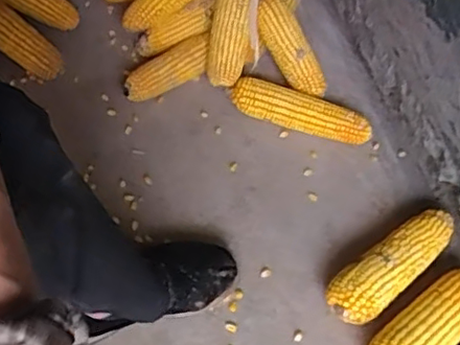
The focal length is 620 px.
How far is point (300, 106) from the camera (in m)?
0.907
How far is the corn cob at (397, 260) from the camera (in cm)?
77.4
